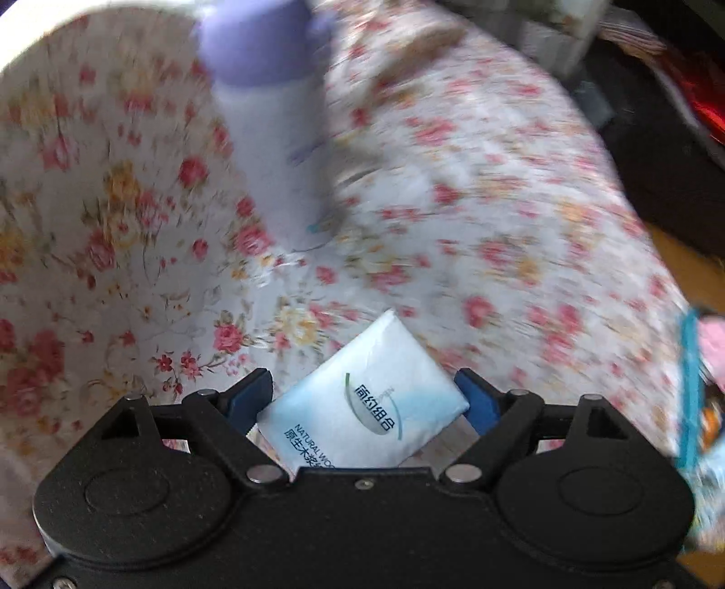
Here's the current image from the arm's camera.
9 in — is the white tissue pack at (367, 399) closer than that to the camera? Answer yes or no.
Yes
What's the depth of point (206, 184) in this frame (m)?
It's 0.220 m away.
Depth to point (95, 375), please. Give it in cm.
About 15.2 cm from the camera.
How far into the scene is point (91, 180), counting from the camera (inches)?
Somewhere near 5.7 in.
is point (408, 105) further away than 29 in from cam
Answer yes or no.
No
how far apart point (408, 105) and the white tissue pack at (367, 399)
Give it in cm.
Roughly 31.4 cm in a straight line.
